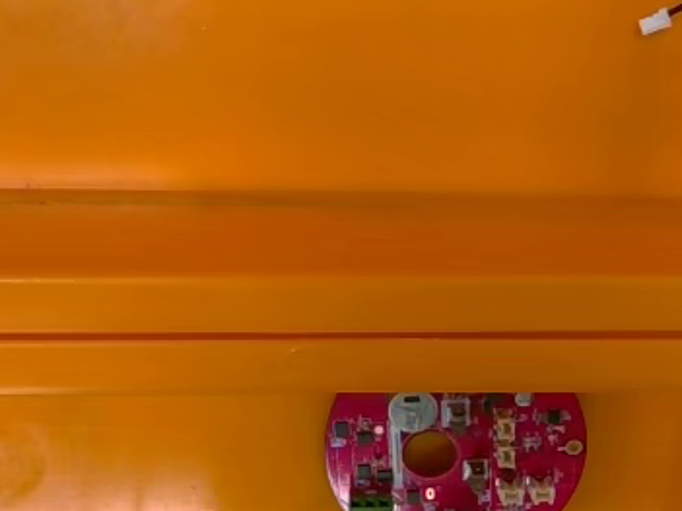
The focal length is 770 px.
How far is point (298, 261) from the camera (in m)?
0.194
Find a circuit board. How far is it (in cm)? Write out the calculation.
Position in the image: (498, 465)
Opposite edges: (329, 476), (579, 476)
Size in pixels = 579 − 329 = 250 px
Physical size ≈ 8.9 cm
Distance from the camera = focal length × physical size / size in pixels = 770 × 8.9 / 250 = 27.4 cm
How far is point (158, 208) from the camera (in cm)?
23.1
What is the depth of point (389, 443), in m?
0.272
